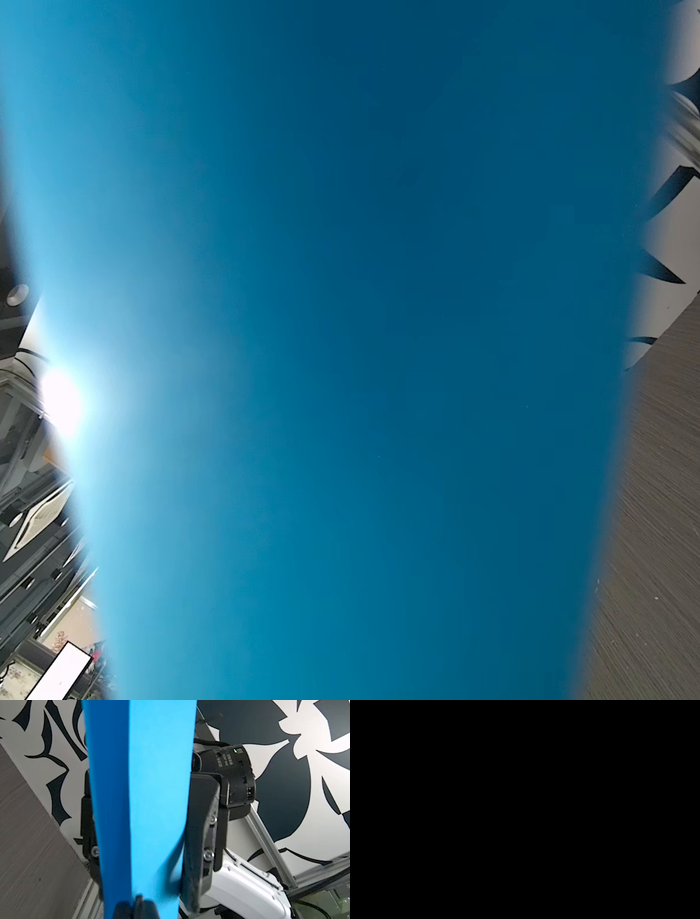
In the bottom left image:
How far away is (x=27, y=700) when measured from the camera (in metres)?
0.67

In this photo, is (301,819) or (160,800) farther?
(301,819)

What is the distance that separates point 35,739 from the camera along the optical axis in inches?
27.89

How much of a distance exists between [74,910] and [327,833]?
0.64 meters

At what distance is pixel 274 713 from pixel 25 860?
2.108 feet

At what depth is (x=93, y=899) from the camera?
77.8 centimetres

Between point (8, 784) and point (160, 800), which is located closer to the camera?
point (160, 800)

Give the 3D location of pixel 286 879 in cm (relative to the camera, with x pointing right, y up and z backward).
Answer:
(27.4, -15.6, -82.1)

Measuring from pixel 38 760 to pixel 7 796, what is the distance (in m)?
0.15

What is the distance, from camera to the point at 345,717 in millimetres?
670

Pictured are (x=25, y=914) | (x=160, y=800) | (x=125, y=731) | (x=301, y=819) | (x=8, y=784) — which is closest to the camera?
(x=125, y=731)

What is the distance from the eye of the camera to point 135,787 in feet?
0.25

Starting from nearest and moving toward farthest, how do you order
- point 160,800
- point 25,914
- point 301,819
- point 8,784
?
point 160,800
point 25,914
point 8,784
point 301,819

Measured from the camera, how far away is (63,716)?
26.83 inches

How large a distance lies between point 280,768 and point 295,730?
9.0 cm

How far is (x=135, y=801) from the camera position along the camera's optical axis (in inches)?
3.08

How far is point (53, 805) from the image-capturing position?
2.590 feet

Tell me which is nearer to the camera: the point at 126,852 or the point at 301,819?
the point at 126,852

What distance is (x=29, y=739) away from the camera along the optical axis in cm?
70.9

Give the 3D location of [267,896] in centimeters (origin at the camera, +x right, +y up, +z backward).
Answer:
(11.5, -10.0, -41.8)

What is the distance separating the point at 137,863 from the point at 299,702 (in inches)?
26.86

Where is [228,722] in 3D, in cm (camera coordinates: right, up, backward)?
(12.2, 19.9, -68.0)
